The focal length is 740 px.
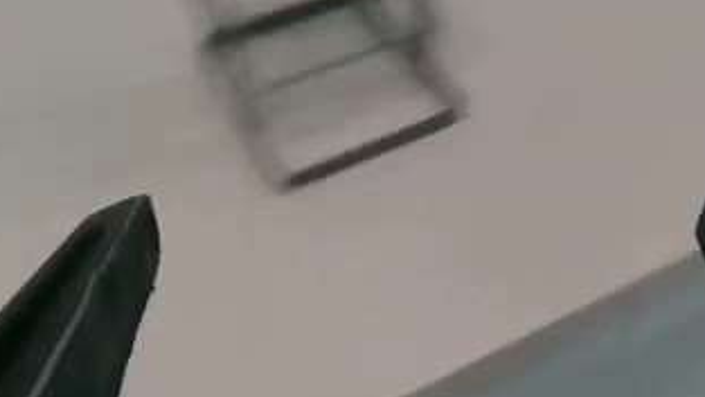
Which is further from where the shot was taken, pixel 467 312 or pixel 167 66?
pixel 167 66

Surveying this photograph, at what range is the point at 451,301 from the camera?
11.71 inches

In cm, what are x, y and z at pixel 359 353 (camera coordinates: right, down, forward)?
(0.2, 6.1, 28.3)

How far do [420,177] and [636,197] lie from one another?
0.328ft

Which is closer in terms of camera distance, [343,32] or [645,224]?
[645,224]

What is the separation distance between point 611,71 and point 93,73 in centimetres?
27.9

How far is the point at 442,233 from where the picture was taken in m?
0.32

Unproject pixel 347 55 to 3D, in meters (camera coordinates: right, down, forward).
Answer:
(-0.002, -0.077, 0.401)

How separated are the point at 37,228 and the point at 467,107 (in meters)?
0.21

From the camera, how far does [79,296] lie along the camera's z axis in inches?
3.84

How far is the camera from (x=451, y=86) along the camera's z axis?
38.3 centimetres

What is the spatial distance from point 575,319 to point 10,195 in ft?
0.86

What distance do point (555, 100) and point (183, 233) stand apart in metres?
0.20

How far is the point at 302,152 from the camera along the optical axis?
35.7cm

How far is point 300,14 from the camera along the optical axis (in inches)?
16.81

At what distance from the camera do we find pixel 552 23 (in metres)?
0.42

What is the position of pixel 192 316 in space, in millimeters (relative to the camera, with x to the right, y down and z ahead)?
(-66, 49, 298)

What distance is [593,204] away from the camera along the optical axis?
32.9 cm

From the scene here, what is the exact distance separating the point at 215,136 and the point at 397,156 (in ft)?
0.30

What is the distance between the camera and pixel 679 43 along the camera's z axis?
0.40 metres

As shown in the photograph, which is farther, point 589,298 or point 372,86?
point 372,86
